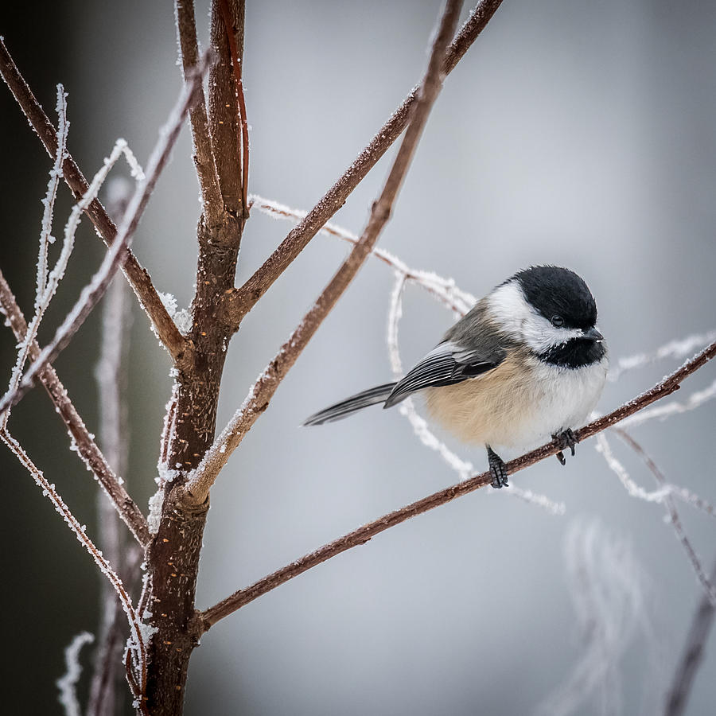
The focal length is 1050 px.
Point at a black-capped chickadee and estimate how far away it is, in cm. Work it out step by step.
Pixel: (509, 368)
Opposite edges: (304, 423), (595, 328)
Apparent size = √((595 - 304)² + (423 - 328)²) = 306 px
Real size ≈ 12.0 cm
Depth = focal length · real size / apparent size = 1050 · 12.0 / 306 = 41.2 cm
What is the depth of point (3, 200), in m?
0.446
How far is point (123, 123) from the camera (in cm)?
53.6
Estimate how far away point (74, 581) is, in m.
0.493
